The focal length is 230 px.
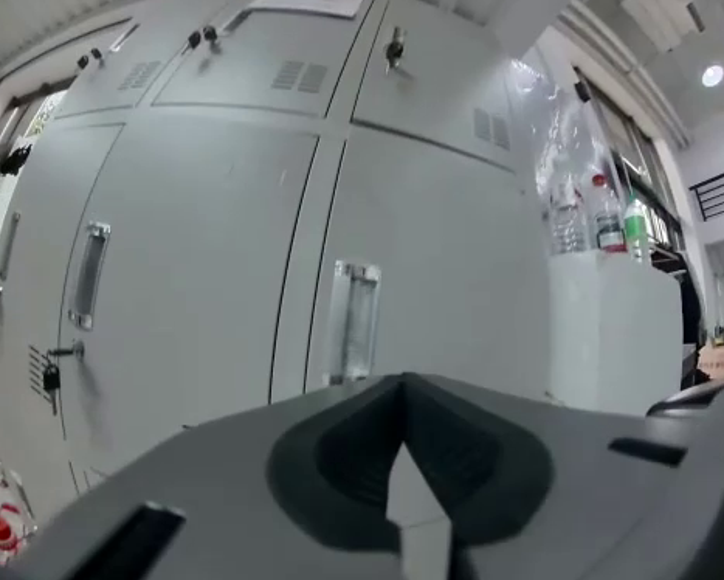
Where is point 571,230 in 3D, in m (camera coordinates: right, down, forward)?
(0.359, -0.096, 0.298)

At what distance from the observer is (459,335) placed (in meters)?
0.227

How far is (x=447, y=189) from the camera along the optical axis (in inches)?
9.59

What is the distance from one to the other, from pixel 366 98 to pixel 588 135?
776mm

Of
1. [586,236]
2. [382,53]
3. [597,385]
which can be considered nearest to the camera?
[597,385]

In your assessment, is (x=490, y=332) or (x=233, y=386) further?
(x=490, y=332)

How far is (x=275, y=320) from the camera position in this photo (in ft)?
0.686

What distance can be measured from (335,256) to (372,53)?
327 mm

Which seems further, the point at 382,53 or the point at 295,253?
the point at 382,53

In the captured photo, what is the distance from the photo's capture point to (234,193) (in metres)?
0.211

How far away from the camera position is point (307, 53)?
0.238m

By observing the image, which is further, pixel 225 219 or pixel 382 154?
pixel 382 154

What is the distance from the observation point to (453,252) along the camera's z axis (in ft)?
0.774

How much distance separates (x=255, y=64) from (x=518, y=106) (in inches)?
17.55

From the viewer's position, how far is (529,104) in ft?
1.303

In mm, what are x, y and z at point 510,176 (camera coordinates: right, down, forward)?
(209, -161, 265)

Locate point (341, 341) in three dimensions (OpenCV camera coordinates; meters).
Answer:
(-0.017, 0.044, 0.201)

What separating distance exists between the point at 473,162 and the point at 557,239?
0.232 m

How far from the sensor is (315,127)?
22.9 centimetres

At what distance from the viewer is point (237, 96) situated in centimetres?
22.1

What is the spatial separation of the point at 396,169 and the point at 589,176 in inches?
25.11

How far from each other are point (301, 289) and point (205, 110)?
25.1 centimetres

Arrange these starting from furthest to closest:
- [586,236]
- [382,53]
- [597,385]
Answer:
[586,236] → [382,53] → [597,385]
